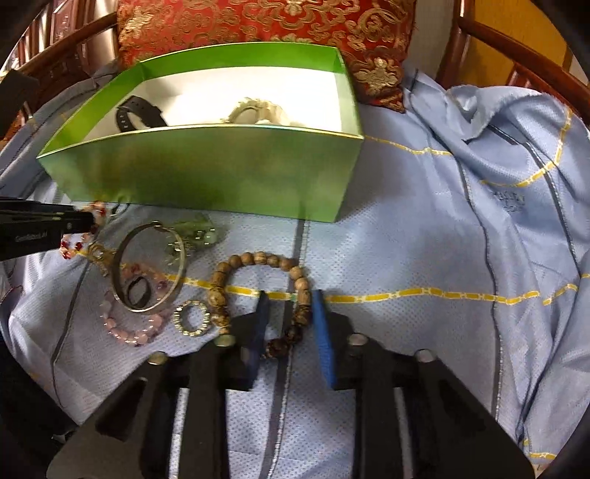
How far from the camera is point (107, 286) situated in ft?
0.397

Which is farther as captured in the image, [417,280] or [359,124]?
[417,280]

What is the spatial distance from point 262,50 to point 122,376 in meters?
0.336

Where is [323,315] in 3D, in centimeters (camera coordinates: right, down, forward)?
(1.4, 3.4, 9.8)

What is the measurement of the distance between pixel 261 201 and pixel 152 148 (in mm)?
77

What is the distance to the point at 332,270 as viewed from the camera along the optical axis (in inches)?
5.38

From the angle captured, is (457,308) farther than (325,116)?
No

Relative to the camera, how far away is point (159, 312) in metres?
0.118

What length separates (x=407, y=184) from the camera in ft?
0.577

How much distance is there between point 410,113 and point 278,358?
0.329 metres

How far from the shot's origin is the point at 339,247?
0.145 meters

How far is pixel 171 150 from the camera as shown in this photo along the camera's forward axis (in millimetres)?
107

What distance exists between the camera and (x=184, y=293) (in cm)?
12.6

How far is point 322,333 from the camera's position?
9.0 centimetres

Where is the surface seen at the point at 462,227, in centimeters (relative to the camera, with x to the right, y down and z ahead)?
(14.4, -1.1, 15.2)

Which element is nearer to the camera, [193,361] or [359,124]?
[193,361]

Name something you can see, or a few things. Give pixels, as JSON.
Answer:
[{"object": "wooden bead bracelet", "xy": [257, 258]}, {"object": "metal bangle", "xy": [151, 268]}]

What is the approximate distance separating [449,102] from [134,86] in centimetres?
45.9
